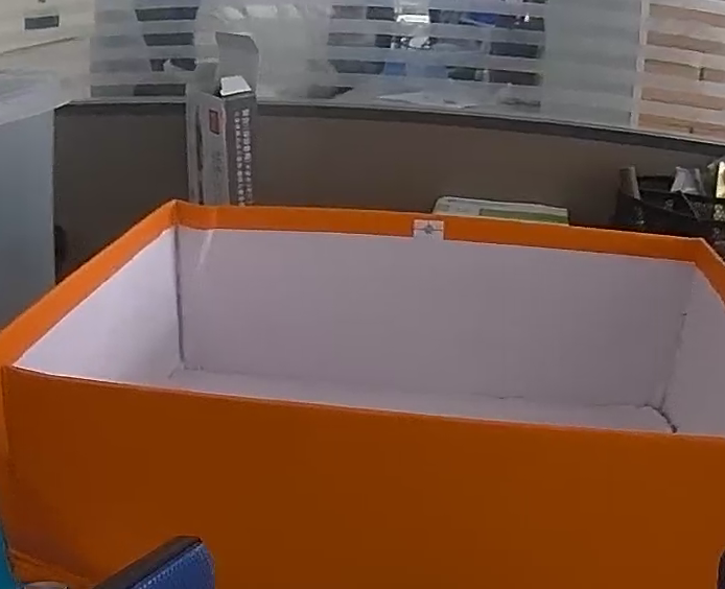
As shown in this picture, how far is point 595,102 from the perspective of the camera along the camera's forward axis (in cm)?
52.0

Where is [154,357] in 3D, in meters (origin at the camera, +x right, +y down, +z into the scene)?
(-0.114, 0.033, 0.415)

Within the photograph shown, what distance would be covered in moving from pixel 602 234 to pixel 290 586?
23.6 centimetres

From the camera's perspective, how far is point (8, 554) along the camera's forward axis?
0.28 meters

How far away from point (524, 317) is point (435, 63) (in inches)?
8.80

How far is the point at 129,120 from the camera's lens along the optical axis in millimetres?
592

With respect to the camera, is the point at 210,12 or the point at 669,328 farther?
the point at 210,12

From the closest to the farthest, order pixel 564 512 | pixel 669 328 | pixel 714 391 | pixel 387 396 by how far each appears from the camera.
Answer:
pixel 564 512, pixel 714 391, pixel 669 328, pixel 387 396

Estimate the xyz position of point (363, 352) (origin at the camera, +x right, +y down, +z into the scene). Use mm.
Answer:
(0, 32, 429)

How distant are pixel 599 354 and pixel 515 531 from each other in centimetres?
20.4

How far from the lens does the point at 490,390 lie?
424 millimetres

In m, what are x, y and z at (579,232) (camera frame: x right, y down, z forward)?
(0.108, -0.032, 0.382)

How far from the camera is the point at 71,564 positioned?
10.42 inches

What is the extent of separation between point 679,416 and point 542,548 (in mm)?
198

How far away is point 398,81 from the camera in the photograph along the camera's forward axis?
54.7 cm

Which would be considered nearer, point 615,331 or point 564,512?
point 564,512

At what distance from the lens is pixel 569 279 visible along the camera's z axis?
392 mm

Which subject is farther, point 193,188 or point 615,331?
point 193,188

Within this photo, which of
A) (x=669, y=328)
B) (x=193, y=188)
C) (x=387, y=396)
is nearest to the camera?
(x=669, y=328)

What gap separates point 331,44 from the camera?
0.55 meters

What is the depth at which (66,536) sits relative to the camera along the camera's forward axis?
259 mm

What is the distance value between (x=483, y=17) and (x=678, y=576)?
411mm
